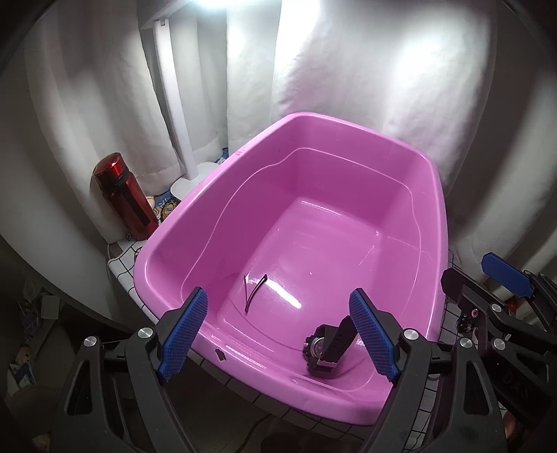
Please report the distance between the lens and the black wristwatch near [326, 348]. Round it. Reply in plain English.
The z-distance from the camera to the black wristwatch near [326, 348] is 20cm.
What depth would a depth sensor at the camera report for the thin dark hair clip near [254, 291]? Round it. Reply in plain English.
Looking through the camera, the thin dark hair clip near [254, 291] is about 32cm away.
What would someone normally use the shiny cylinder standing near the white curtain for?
It looks like a bottle or flask, which is normally used for holding drinks.
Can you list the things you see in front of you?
I see a large plastic basin with a dark strapped item and a thin dark item inside it, a bottle, a white stand, pale curtains and black gripper parts with blue pads.
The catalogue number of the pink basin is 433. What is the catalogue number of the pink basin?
It is 433.
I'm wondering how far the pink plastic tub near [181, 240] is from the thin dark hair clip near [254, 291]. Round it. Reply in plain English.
The estimated distance from the pink plastic tub near [181, 240] to the thin dark hair clip near [254, 291] is 16cm.
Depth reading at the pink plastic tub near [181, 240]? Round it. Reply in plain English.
The image puts the pink plastic tub near [181, 240] at a depth of 20cm.
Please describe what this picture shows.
A gripper with blue-padded fingers is held over a big pink basin containing a couple of small dark items, with white curtains behind it.
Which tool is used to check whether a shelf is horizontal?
A spirit level.
